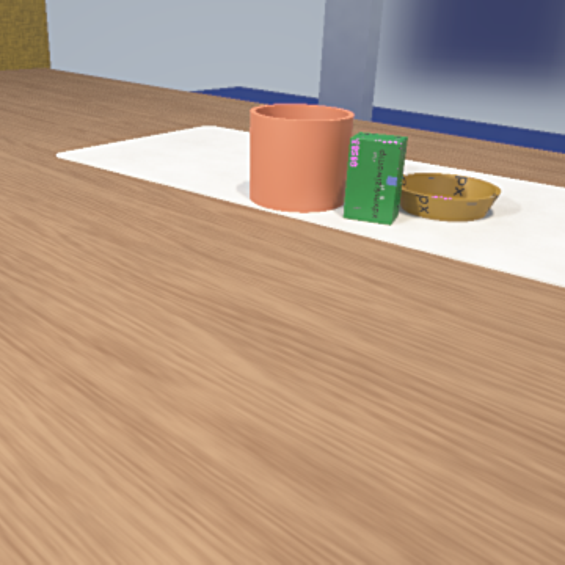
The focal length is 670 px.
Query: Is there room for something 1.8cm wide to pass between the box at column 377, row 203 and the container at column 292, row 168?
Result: No
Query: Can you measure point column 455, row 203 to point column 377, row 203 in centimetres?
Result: Approximately 5.2cm
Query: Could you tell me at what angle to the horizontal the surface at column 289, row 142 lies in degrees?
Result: Approximately 89°
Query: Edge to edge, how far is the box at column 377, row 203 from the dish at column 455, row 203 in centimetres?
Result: Approximately 0.6cm
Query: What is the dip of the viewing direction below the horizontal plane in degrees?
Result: Approximately 23°
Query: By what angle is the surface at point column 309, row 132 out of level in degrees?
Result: Approximately 90°
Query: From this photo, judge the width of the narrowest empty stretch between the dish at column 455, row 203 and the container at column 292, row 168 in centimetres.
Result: Approximately 3.2cm
